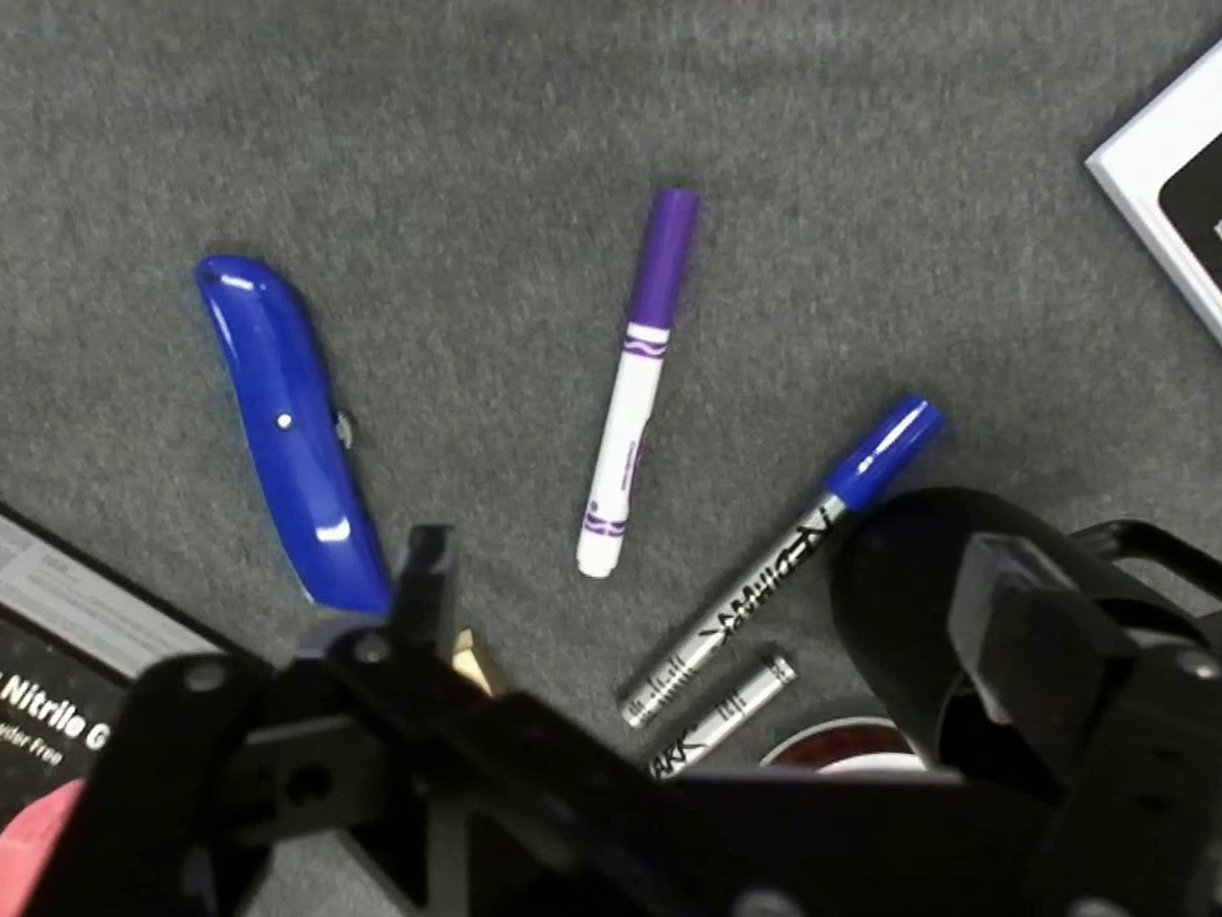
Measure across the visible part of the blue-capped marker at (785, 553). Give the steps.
True span ≈ 16.4 cm
Opposite edges: (624, 719), (932, 405)
Span in pixels = √((932 - 624)² + (719 - 405)²) = 440 px
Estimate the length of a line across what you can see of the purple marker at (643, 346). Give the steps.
True span ≈ 13.9 cm
Opposite edges: (593, 575), (678, 189)
Span in pixels = √((678 - 593)² + (575 - 189)²) = 395 px
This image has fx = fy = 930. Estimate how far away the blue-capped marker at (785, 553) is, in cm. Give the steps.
Depth = focal length · true span / span in pixels = 930 · 16.4 / 440 = 34.7 cm
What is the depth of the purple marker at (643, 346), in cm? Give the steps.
Depth = focal length · true span / span in pixels = 930 · 13.9 / 395 = 32.7 cm
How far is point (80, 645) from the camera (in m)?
0.304
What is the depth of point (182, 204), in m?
0.312
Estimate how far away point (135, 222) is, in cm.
31.3
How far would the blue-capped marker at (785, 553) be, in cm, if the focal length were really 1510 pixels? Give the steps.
Depth = focal length · true span / span in pixels = 1510 · 16.4 / 440 = 56.3 cm
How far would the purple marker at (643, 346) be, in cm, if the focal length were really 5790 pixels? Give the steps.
Depth = focal length · true span / span in pixels = 5790 · 13.9 / 395 = 203.7 cm
